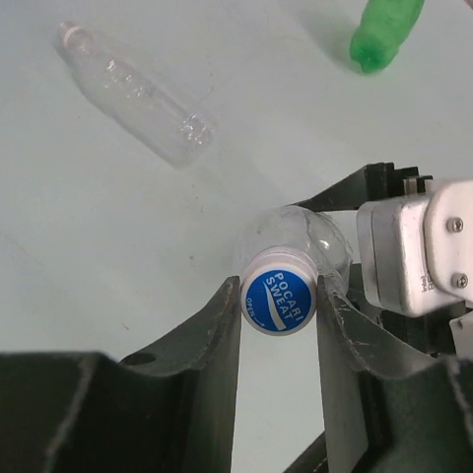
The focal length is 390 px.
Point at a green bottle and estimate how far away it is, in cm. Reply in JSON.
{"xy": [388, 20], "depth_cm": 42.5}
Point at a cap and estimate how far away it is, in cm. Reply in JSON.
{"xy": [279, 280], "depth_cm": 13.9}
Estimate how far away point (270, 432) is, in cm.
6.9
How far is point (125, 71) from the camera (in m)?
0.470
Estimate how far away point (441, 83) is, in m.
0.520
